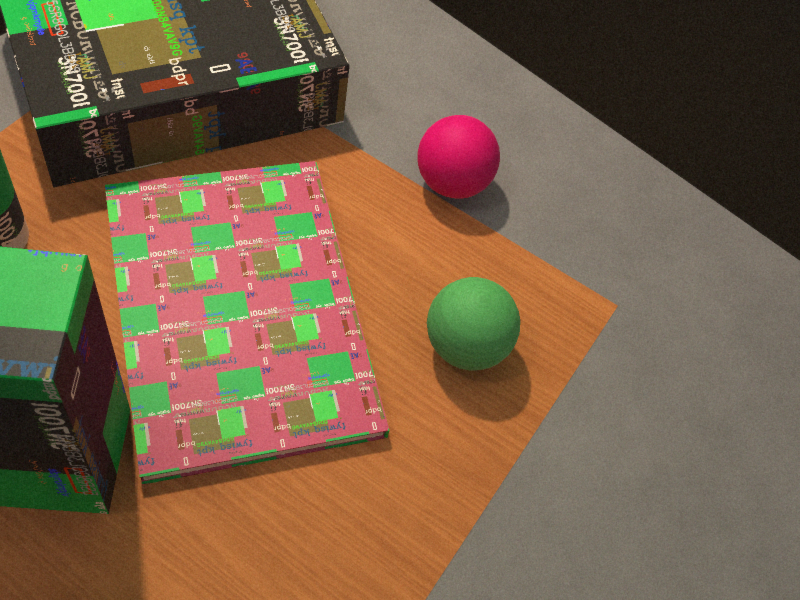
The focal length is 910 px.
**Question:** What distance separates the book at <237, 321> from the ball at <458, 156>?
1. 10.0cm
2. 18.0cm
3. 5.6cm
4. 3.1cm
**Answer:** 2

**Question:** Let me know the depth of the book at <237, 321>.
1. 55.3cm
2. 104.7cm
**Answer:** 1

**Question:** what is distance between the spot at <99, 341> and the spot at <426, 572>
1. 46.9cm
2. 4.4cm
3. 9.7cm
4. 21.4cm
**Answer:** 4

**Question:** what is distance of the ball at <458, 156> to the camera
1. 59.7cm
2. 112.8cm
3. 401.9cm
4. 212.9cm
**Answer:** 1

**Question:** Tell me the depth offset from the spot at <426, 572> to the spot at <290, 106>.
1. 6.9cm
2. 3.7cm
3. 13.2cm
4. 1.9cm
**Answer:** 3

**Question:** Please report the distance between the lens and the spot at <336, 118>.
1. 66.0cm
2. 95.1cm
3. 137.2cm
4. 197.8cm
**Answer:** 1

**Question:** how far is it the spot at <336, 118> to the spot at <290, 106>
1. 8.5cm
2. 4.2cm
3. 17.3cm
**Answer:** 2

**Question:** Estimate depth: the spot at <658, 79>.
1. 85.5cm
2. 120.7cm
**Answer:** 1

